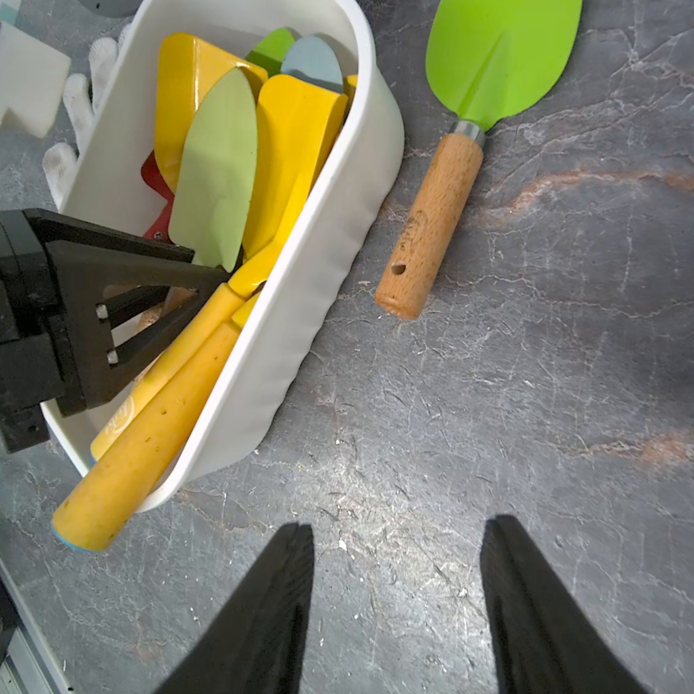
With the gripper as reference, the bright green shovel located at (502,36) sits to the right.
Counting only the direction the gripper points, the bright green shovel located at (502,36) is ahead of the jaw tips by seven inches.
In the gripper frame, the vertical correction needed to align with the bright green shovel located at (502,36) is four inches up.
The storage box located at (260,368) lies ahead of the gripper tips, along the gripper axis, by four inches.
